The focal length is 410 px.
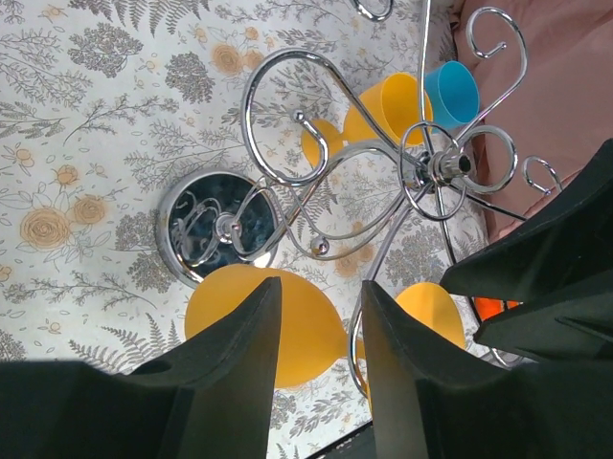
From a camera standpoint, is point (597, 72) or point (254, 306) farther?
point (597, 72)

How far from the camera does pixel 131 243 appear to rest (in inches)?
17.37

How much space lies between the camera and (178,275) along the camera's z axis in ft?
1.50

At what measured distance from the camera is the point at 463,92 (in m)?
0.55

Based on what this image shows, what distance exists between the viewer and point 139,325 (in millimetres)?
436

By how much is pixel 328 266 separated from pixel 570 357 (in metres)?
0.41

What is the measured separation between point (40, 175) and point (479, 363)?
442 mm

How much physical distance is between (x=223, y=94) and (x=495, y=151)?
19.10 inches

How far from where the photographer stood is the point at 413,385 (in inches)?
2.42

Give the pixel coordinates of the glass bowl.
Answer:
[304,320]

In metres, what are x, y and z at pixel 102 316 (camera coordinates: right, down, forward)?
(-0.203, 0.088, 0.419)

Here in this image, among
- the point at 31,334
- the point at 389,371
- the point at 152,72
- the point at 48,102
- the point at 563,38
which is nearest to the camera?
the point at 389,371

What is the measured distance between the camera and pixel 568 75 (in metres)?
0.54

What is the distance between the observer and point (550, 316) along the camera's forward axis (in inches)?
6.82

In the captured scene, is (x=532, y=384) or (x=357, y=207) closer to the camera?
(x=532, y=384)

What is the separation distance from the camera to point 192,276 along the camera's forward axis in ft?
1.50

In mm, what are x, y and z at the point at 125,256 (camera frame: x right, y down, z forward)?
(-187, 28, 437)

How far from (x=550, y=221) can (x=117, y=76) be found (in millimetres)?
440
